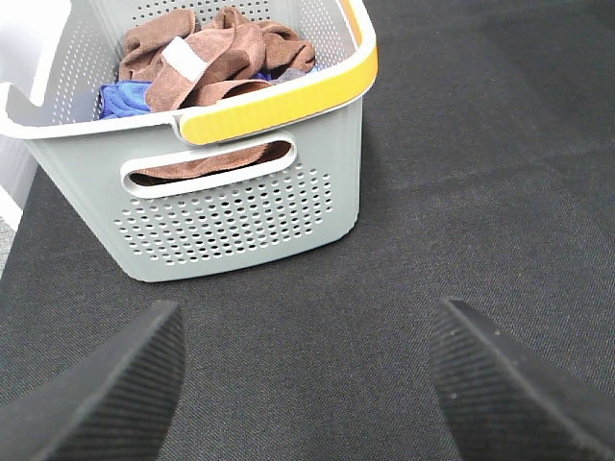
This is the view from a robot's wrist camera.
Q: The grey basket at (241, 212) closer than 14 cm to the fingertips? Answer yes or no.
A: No
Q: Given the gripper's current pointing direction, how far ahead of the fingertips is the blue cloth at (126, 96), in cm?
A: 40.5 cm
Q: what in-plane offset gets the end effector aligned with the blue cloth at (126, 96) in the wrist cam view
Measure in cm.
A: Left 18.0 cm, up 0.6 cm
